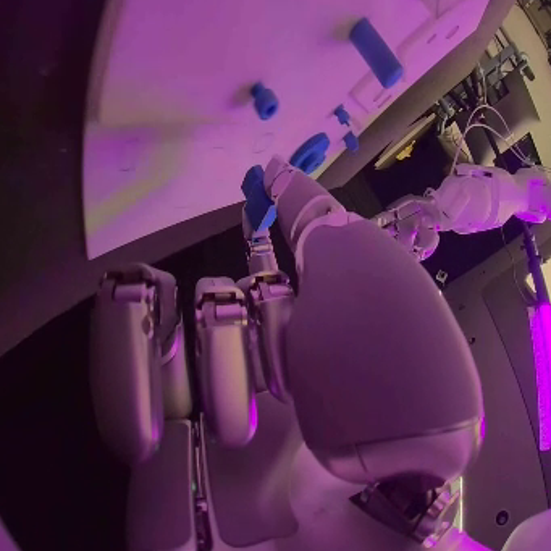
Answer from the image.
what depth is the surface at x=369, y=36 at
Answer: approx. 8.6 centimetres
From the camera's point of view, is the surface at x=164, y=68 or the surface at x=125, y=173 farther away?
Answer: the surface at x=125, y=173
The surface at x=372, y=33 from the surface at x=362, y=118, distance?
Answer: approx. 21.6 centimetres
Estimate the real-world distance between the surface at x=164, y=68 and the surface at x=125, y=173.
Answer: approx. 6.4 centimetres
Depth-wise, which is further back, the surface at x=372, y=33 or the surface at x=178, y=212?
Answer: the surface at x=178, y=212
